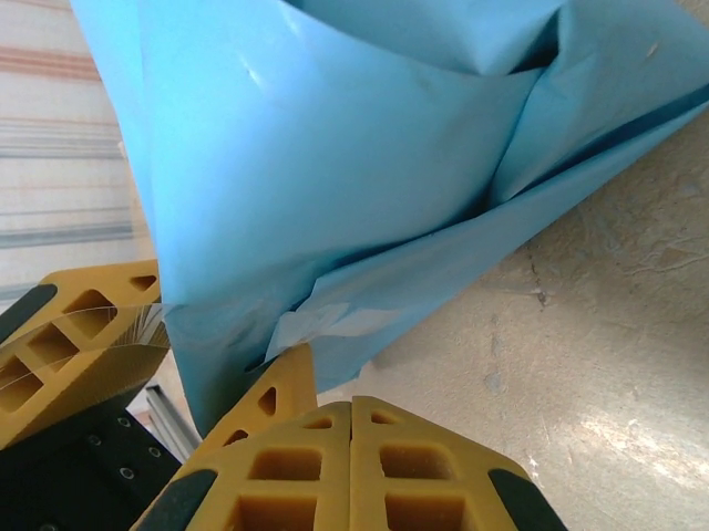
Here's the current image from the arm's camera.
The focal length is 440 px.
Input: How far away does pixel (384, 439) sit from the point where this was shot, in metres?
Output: About 0.073 meters.
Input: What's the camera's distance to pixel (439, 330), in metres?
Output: About 0.152 meters.
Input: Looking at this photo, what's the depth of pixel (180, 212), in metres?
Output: About 0.064 meters.
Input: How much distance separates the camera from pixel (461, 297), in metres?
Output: About 0.142 meters.
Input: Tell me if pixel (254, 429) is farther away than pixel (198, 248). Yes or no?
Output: Yes.
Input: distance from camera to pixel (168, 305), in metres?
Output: About 0.081 meters.
